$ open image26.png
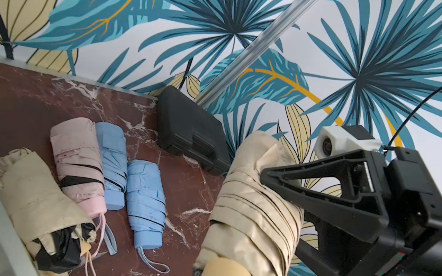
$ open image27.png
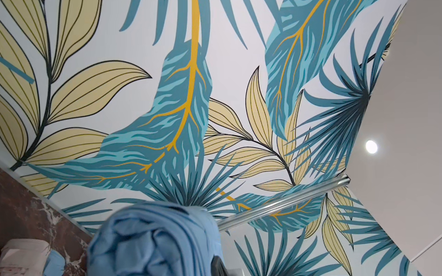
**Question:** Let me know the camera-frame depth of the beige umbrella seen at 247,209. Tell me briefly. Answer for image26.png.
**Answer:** Maybe 15.9 centimeters.

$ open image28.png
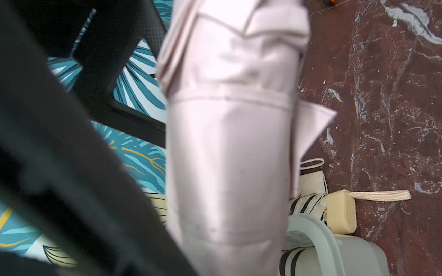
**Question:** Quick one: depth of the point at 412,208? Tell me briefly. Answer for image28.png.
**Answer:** Around 24.8 centimeters.

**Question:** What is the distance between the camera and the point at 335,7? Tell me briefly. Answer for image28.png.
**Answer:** Estimated at 38.9 centimeters.

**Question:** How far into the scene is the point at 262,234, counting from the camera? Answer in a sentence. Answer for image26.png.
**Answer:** Its depth is about 15.2 centimeters.

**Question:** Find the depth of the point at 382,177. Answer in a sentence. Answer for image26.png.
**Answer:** The depth is 15.8 centimeters.

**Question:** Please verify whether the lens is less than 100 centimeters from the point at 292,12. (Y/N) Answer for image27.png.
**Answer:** Y

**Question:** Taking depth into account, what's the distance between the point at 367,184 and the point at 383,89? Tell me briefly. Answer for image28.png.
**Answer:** Approximately 11.4 centimeters.

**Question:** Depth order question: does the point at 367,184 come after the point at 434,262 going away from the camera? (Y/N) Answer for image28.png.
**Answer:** Y

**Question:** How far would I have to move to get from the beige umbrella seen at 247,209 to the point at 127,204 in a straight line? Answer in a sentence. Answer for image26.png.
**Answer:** I'd say 32.7 centimeters.

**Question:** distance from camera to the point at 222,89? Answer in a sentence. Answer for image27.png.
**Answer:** It's about 56.2 centimeters away.

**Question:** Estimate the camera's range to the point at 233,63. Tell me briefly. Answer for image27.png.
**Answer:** Somewhere near 53.1 centimeters.

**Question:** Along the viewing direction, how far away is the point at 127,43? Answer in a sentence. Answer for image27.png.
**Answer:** I'd say 43.5 centimeters.

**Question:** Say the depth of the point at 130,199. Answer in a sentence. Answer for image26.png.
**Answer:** It's roughly 41.7 centimeters from the lens.

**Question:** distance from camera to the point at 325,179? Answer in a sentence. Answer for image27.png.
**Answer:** I'd estimate 96.5 centimeters.

